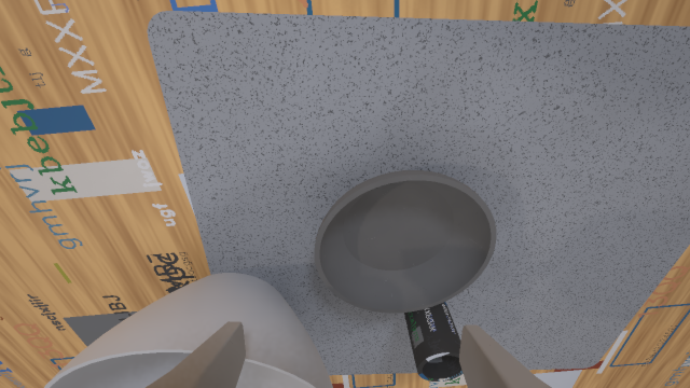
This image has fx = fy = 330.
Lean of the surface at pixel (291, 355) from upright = 15 deg
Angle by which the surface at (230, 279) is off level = 57 deg
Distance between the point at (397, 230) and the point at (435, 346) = 7.3 cm
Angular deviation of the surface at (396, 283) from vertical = 44 deg
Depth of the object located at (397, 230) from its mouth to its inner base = 2.2 cm
